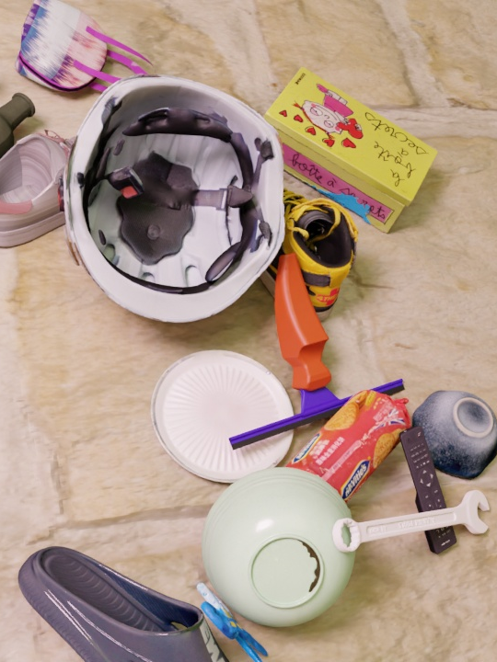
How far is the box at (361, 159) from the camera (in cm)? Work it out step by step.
Opposite edges: (269, 107), (415, 197)
Real size ≈ 22.9 cm
Size in the image = √((415 - 269)² + (197 - 107)²) = 172 px
Focal length ≈ 840 px
Distance = focal length × real size / size in the image = 840 × 22.9 / 172 = 111.8 cm
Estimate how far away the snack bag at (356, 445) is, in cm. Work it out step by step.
Opposite edges: (407, 399), (328, 484)
Real size ≈ 12.3 cm
Size in the image = √((407 - 328)² + (484 - 399)²) = 116 px
Distance = focal length × real size / size in the image = 840 × 12.3 / 116 = 89.1 cm
